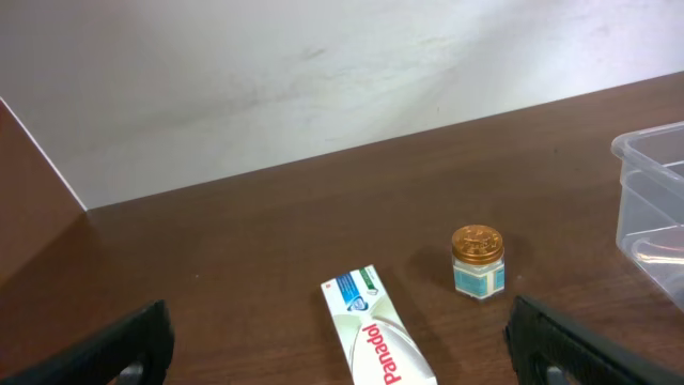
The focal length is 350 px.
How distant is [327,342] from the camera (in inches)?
11.54

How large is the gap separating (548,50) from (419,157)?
27.6 cm

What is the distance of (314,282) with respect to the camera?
359 millimetres

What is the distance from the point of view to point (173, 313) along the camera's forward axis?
0.370 m

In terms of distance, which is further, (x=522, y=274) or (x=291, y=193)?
(x=291, y=193)

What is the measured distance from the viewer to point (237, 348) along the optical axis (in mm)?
310

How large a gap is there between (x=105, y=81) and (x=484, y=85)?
0.639 metres

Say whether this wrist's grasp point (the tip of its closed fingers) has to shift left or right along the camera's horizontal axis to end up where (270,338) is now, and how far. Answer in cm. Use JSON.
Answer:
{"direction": "left", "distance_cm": 6.4}

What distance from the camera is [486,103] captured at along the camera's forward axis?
0.597 meters

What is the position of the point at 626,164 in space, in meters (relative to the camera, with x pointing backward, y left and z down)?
(-0.259, -0.214, -0.022)

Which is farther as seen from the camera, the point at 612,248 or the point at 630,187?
the point at 612,248

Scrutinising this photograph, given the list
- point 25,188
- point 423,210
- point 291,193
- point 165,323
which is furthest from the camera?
point 25,188

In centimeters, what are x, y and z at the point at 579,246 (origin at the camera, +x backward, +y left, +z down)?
(-31.5, -21.7, 4.8)

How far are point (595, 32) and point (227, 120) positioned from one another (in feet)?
2.035

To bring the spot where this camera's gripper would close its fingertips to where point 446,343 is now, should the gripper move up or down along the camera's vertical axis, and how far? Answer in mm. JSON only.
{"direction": "down", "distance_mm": 82}

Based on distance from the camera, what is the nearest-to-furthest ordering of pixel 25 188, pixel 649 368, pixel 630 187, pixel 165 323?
pixel 649 368 < pixel 165 323 < pixel 630 187 < pixel 25 188

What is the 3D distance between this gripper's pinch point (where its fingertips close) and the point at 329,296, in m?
0.213

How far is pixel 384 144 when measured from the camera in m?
0.612

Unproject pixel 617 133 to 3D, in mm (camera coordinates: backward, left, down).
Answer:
(-461, -369, -82)

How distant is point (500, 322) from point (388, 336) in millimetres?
93

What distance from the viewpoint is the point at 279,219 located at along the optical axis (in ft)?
1.589

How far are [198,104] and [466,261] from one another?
518 millimetres

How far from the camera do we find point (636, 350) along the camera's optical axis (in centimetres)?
22.9

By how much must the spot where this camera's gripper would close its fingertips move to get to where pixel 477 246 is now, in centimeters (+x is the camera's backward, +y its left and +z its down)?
(-17.8, -10.7, 0.8)

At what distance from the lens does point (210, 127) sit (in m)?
0.617

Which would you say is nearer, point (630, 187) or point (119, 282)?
point (630, 187)

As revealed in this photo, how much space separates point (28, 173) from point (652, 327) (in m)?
0.861
